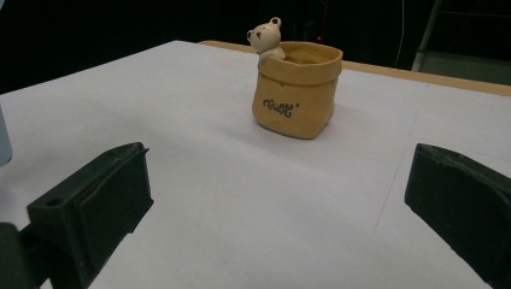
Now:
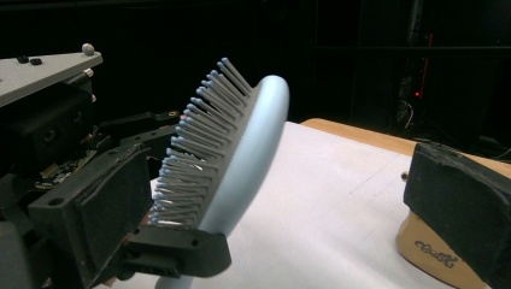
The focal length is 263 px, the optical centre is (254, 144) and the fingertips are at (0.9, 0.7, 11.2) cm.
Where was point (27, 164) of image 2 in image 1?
out of view
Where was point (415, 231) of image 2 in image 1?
[262, 92]
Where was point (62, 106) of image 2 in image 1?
out of view
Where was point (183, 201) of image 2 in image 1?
out of view
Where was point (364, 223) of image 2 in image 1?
[231, 107]
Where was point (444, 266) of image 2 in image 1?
[285, 118]
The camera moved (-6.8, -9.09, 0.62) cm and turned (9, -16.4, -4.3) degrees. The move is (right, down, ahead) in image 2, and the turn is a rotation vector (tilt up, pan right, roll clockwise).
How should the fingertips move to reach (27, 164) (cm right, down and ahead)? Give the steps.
In image 1: out of view, so can't triangulate
Depth by eye ≈ 12.9 cm
Right of the camera ≈ -11.3 cm
Down from the camera ≈ 1.0 cm
Offset = (right, down, depth) - fingertips = (-11.3, 1.0, 12.9) - (0.9, 0.7, 11.2) = (-12.2, 0.3, 1.7) cm
Between the fingers? no
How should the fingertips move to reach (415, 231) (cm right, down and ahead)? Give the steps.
In image 1: (262, 92)
Lens distortion: small
With the camera's turn undone = (262, 92) rotated by (-9, 16.4, 4.3) degrees = (342, 136)
Disparity in y = 136 - 231 = -95 px
Pixels from centre = 136 - 144 = -8 px
Depth = (focal length × move down - pixels from centre × move ahead) / disparity = (263 × (-9.09) - (-8) × 0.62) / (-95) = (-2390.67 - (-4.96)) / (-95) = -2385.71 / (-95) = 25.1 cm
Right of the camera ≈ 15.4 cm
Down from the camera ≈ 8.5 cm
Offset = (right, down, depth) - fingertips = (15.4, 8.5, 25.1) - (0.9, 0.7, 11.2) = (14.5, 7.8, 13.9) cm
Between the fingers? no
